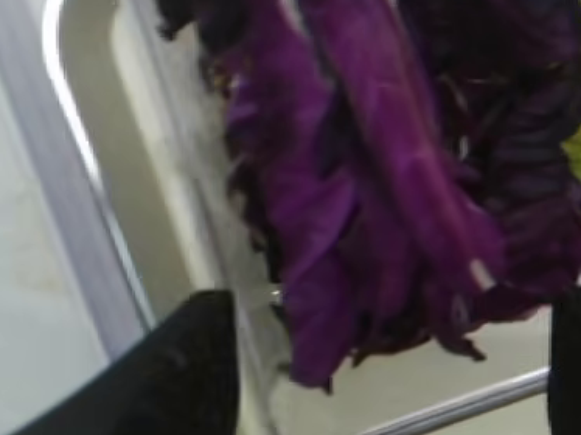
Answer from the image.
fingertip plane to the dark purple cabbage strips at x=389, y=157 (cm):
7.3
